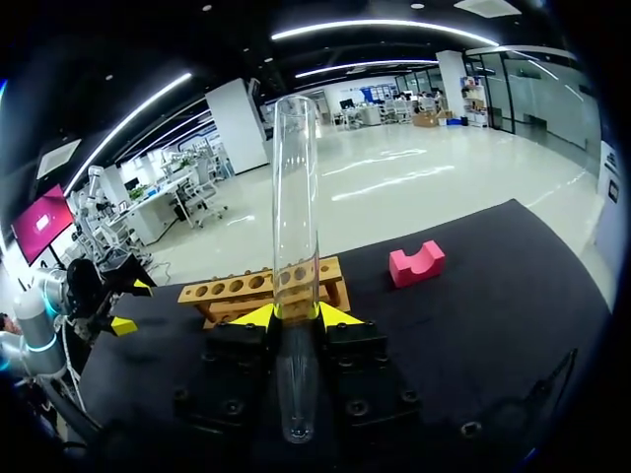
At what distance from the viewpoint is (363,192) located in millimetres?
2444

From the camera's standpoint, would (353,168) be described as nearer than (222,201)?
Yes

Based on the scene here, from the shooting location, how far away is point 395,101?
5.101m

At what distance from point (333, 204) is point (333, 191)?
36.4cm

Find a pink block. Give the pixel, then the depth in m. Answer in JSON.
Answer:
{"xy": [416, 264], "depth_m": 0.275}

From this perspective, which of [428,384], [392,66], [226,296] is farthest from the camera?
[392,66]

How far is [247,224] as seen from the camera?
255.4 centimetres

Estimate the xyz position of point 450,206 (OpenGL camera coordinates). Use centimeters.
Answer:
(148.3, 23.2, -171.0)

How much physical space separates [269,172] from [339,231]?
2883 mm

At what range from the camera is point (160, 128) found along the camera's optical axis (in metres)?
4.595

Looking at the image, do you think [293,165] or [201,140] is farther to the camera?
[201,140]

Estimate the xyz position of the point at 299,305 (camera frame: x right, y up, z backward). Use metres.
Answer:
(-0.002, -0.035, -0.092)

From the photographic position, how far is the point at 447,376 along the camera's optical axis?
5.68 inches

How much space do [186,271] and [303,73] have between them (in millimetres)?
5844

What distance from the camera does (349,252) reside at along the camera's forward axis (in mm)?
379

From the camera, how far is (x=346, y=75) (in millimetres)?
5149

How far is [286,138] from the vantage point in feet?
0.299

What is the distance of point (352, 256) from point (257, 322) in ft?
0.989
